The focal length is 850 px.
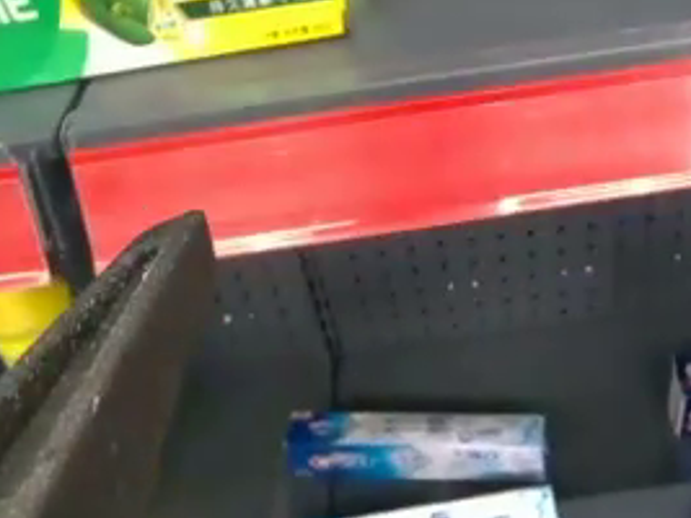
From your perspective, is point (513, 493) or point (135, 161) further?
point (513, 493)

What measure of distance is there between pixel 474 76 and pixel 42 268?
0.154m

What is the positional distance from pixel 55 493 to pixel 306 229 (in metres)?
0.198

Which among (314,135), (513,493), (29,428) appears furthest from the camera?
(513,493)

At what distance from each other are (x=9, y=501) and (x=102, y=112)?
0.226 meters

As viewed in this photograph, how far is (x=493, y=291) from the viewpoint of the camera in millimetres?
702

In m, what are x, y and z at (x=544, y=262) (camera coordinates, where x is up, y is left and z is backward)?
(-0.003, -0.165, -0.682)

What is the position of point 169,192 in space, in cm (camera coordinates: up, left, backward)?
(2.1, 5.5, -28.2)

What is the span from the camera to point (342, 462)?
24.71 inches

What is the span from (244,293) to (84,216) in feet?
1.411

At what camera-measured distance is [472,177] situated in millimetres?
275

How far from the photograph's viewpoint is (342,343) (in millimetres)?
733

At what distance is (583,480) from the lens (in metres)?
0.594

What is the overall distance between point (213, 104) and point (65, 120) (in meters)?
0.048

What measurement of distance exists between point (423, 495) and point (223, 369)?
209mm

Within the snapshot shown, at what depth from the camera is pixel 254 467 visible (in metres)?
0.654

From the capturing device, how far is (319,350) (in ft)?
2.397

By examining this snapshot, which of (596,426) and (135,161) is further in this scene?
(596,426)

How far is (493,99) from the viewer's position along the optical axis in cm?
27.0

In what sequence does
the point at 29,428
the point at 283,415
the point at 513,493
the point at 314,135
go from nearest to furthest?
the point at 29,428 → the point at 314,135 → the point at 513,493 → the point at 283,415

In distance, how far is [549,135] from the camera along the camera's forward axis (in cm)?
27.1

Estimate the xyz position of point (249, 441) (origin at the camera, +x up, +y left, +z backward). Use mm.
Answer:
(-143, 72, -671)

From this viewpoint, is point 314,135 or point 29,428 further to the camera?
point 314,135
